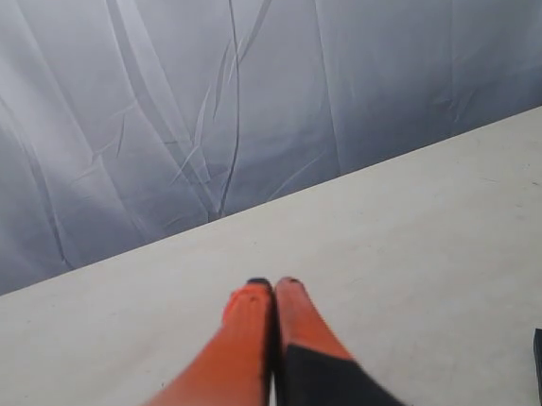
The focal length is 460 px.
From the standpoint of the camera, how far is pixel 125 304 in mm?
596

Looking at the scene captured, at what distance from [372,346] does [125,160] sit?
0.491 m

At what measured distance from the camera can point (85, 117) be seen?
0.698 metres

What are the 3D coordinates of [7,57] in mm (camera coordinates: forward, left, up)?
(619, 350, 194)

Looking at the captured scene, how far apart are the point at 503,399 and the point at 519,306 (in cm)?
11.5

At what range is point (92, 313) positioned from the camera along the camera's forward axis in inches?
23.33

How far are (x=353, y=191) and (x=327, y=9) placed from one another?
29.2cm

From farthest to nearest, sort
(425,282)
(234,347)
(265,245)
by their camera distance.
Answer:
(265,245)
(425,282)
(234,347)

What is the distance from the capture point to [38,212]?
74.4cm

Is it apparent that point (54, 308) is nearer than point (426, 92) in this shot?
Yes

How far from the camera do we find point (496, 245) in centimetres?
57.2

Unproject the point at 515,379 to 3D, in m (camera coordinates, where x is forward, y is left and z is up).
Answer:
(0.426, -0.219, -0.157)

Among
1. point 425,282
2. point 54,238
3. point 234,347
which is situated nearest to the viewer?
point 234,347

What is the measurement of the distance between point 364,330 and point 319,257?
13.2 cm

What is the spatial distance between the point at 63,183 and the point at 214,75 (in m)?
0.294

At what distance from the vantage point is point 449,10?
0.808 metres

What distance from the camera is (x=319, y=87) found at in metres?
0.804

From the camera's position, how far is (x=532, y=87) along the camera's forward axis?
0.948 m

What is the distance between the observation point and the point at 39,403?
0.493 m

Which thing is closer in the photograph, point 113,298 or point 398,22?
point 113,298

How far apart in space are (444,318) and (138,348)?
1.095 feet

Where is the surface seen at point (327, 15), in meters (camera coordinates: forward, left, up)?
(0.740, -0.091, 0.301)

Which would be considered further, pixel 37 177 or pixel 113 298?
pixel 37 177
